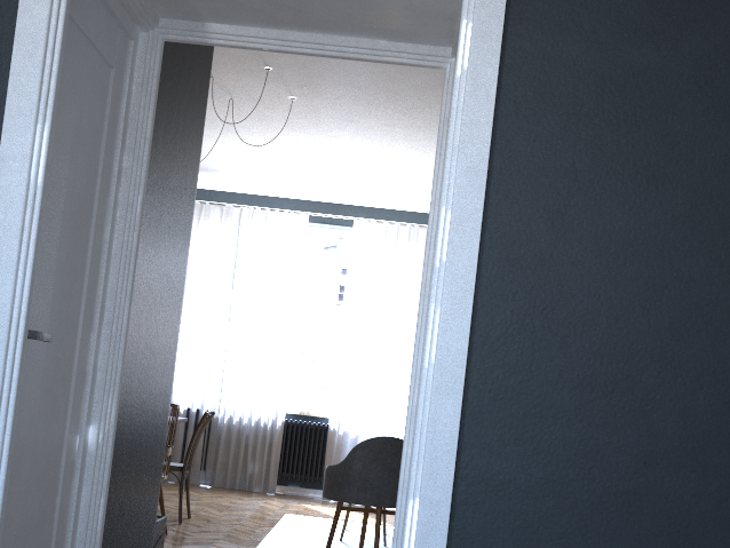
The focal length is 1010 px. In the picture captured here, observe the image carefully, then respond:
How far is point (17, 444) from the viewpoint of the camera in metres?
2.74

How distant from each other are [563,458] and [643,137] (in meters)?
0.79

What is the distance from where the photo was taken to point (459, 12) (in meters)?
3.09

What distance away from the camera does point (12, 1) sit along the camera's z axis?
2.55m

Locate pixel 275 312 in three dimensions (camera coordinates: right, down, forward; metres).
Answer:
(-0.88, 0.38, 9.92)

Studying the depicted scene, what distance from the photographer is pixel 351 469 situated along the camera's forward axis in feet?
21.0

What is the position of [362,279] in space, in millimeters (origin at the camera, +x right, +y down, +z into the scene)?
(-28, 60, 10000)

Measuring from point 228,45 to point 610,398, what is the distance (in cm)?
187

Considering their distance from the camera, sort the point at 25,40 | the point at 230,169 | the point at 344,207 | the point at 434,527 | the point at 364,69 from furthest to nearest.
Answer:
the point at 344,207 → the point at 230,169 → the point at 364,69 → the point at 25,40 → the point at 434,527

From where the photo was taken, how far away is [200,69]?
4475 millimetres

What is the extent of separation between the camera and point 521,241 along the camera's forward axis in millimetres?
2450

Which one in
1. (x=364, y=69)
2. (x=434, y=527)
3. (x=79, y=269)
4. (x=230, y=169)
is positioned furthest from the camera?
(x=230, y=169)

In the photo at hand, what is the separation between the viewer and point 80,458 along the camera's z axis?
325 centimetres

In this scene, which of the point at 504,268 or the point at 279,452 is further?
the point at 279,452

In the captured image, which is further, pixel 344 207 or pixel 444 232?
pixel 344 207

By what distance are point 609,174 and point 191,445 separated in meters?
5.24

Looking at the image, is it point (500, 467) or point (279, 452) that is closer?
point (500, 467)

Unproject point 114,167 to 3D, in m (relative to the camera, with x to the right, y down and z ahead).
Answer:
(-0.82, -0.35, 3.37)

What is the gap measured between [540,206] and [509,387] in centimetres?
44

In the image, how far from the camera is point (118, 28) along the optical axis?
330 centimetres

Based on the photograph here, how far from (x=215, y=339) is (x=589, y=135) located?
7836 mm

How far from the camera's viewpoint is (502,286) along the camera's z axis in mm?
2439

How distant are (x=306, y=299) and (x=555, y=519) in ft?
26.5
